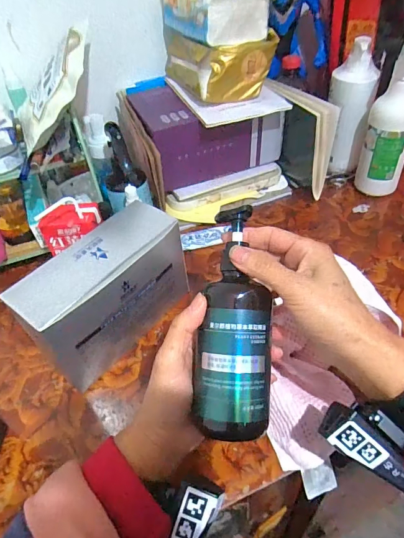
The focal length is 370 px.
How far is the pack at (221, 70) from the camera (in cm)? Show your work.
Opposite edges: (164, 42), (278, 44)
True span: about 16.9 cm
Apparent span = sqrt((278 - 164)^2 + (44 - 42)^2) = 114 px
Depth = focal length * true span / apparent span = 370 * 16.9 / 114 = 54.9 cm
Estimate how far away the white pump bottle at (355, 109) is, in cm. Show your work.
Opposite edges: (363, 35), (337, 174)
True span: about 22.0 cm
Apparent span = sqrt((363 - 337)^2 + (174 - 35)^2) = 141 px
Depth = focal length * true span / apparent span = 370 * 22.0 / 141 = 57.7 cm
